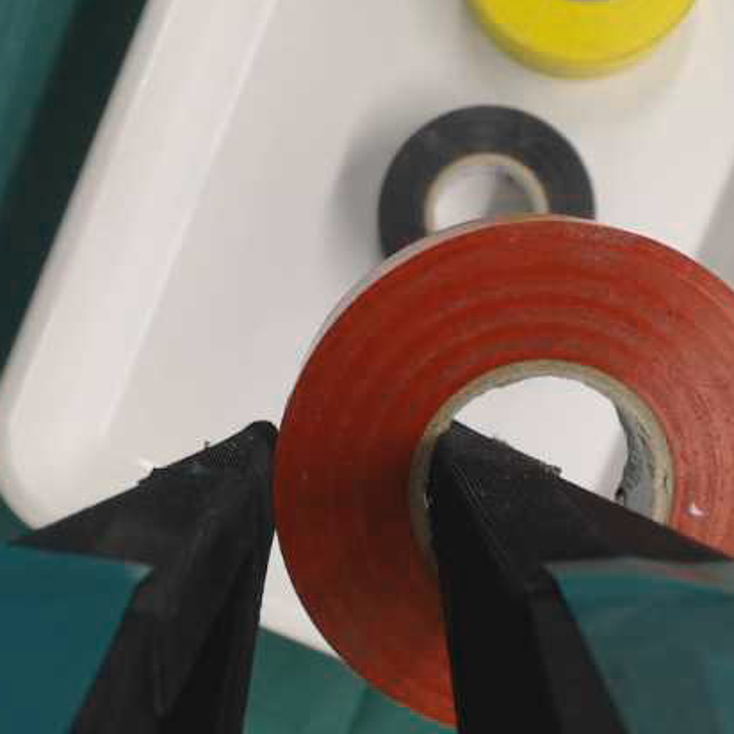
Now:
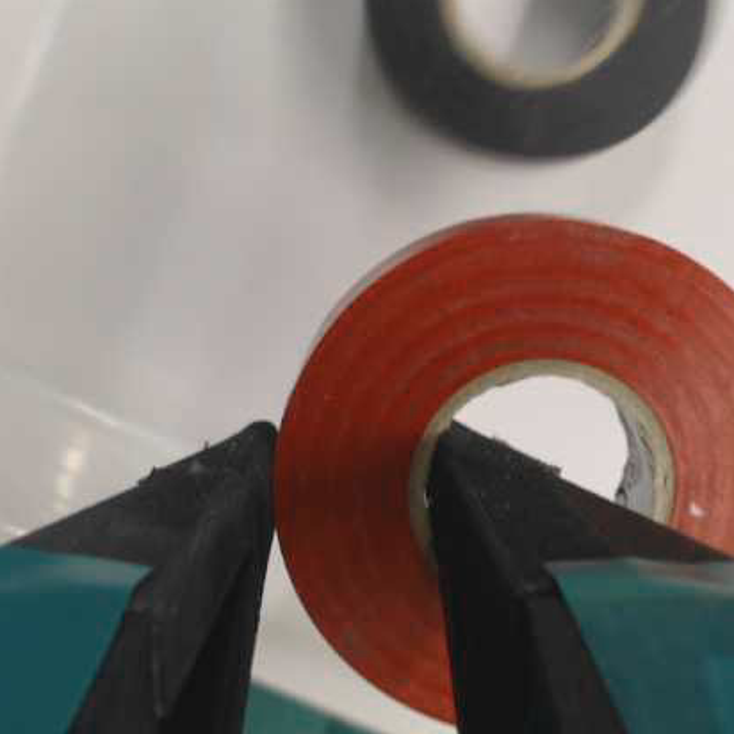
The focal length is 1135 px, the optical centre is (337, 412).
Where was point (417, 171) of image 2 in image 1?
hidden
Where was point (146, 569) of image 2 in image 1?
on the gripper
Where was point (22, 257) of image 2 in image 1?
[156, 396]
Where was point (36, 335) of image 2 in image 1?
[164, 446]
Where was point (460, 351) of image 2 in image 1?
moved
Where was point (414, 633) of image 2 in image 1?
moved
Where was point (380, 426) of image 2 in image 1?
moved
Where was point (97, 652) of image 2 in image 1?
on the gripper
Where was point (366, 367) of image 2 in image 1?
moved
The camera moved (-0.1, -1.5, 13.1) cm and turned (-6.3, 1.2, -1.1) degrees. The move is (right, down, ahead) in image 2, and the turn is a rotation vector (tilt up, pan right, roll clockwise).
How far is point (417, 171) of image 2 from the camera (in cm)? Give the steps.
Match in image 1: hidden, so can't triangulate
Depth by eye ~ 23.9 cm
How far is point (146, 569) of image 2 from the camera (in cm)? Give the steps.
Match in image 1: it moves with the camera, so can't triangulate
Depth by eye ~ 9.1 cm
